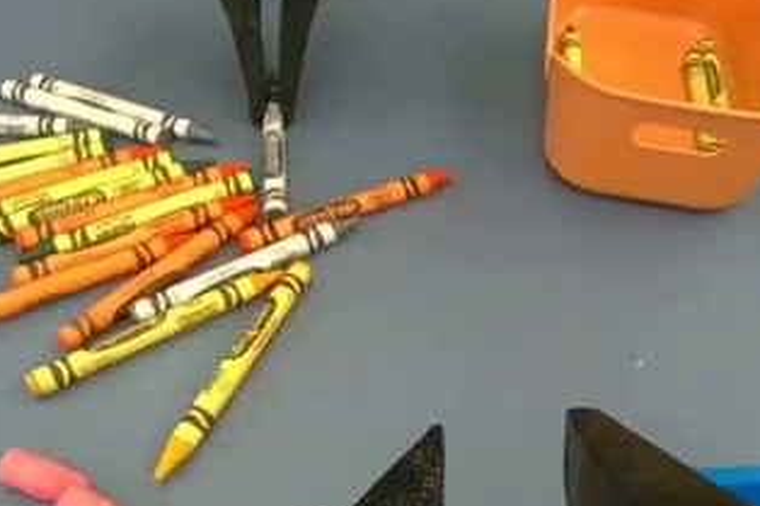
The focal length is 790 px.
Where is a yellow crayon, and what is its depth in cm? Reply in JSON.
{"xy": [190, 434], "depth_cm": 24.2}
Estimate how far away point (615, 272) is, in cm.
30.5
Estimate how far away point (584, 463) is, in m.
0.091
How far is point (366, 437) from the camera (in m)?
0.254
